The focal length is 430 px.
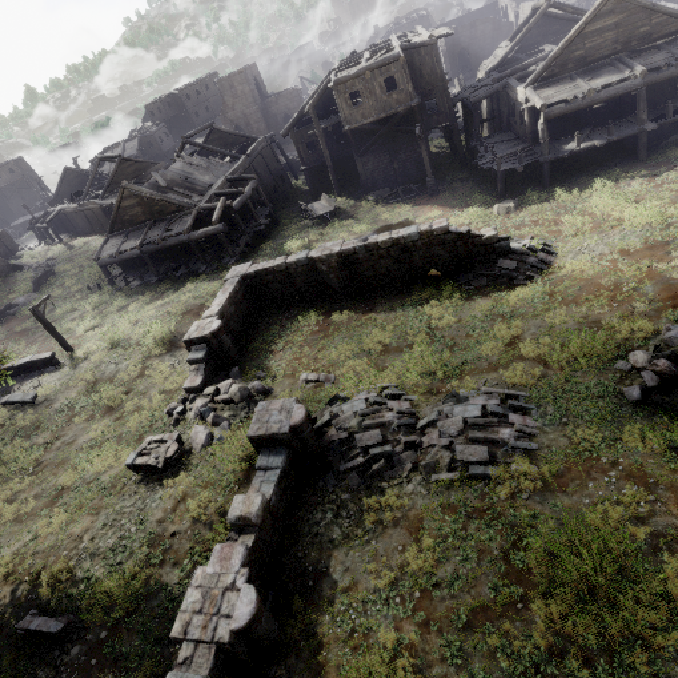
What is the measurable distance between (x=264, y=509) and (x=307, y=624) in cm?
236

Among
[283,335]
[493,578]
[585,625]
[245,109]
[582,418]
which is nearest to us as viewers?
[585,625]

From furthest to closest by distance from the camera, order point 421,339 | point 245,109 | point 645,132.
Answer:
point 245,109, point 645,132, point 421,339

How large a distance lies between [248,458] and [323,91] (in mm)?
26173

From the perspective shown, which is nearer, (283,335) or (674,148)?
(283,335)

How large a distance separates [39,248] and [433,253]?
50767mm

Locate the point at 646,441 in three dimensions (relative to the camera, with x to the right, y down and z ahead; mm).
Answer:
(6267, 2045, 9414)

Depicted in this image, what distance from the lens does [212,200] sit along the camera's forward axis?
1166 inches

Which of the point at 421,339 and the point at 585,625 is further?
the point at 421,339

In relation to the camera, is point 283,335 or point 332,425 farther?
point 283,335

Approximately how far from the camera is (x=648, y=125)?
2200 centimetres

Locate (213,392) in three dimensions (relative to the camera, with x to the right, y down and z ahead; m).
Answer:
(-4.72, 1.93, 15.85)

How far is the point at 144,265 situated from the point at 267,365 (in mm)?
20600

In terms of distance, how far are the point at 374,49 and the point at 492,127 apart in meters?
11.3

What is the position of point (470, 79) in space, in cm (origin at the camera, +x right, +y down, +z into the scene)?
(1789, -3564, 5684)

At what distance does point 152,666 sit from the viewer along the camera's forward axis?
9.29m

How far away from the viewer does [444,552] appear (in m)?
9.38

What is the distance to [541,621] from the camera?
7.75m

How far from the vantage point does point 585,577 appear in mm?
7634

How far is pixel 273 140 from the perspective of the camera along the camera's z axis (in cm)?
4006

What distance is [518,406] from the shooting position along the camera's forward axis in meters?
11.7

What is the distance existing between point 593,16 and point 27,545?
33287mm

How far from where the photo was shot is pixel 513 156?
2524 centimetres
